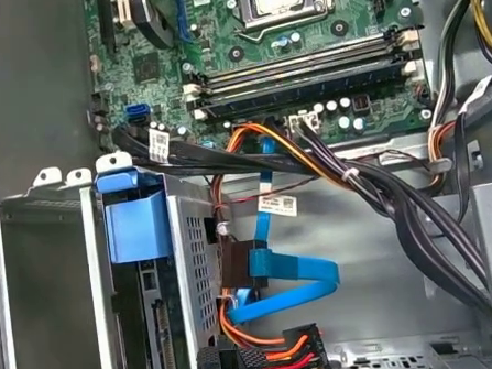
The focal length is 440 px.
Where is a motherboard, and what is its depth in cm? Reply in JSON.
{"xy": [219, 28], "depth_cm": 33.4}
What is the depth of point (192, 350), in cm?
19.4
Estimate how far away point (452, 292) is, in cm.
18.6
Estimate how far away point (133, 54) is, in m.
0.35
